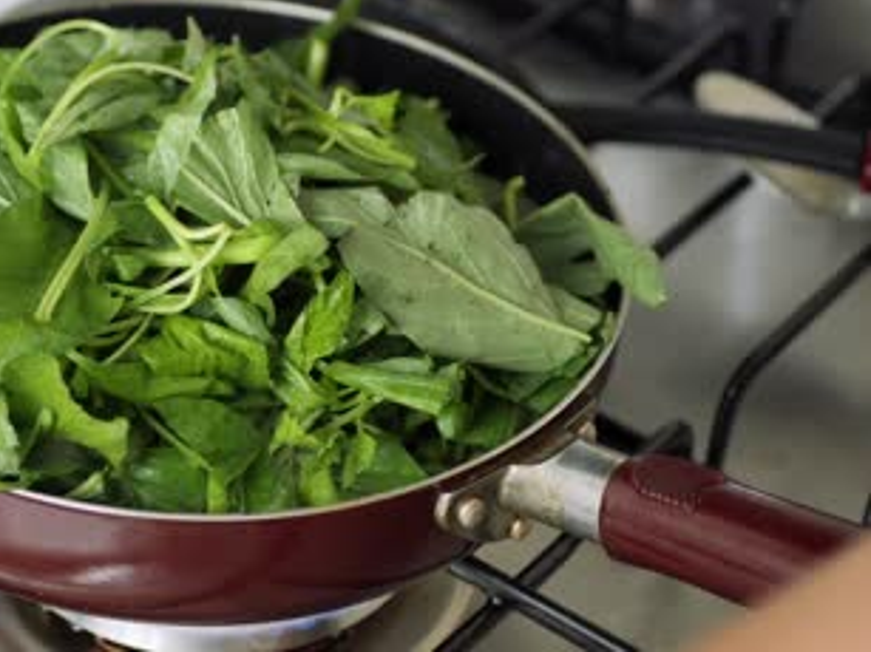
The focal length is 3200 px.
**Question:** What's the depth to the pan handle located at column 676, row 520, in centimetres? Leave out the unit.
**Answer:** 88

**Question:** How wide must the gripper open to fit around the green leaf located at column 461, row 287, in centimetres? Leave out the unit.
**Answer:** 4

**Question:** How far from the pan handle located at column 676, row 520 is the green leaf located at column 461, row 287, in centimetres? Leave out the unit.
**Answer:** 10

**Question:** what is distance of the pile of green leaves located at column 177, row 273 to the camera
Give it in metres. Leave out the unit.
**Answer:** 0.94

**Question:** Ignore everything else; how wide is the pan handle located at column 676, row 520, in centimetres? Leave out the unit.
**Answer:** 3

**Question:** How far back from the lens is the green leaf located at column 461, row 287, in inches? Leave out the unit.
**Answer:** 37

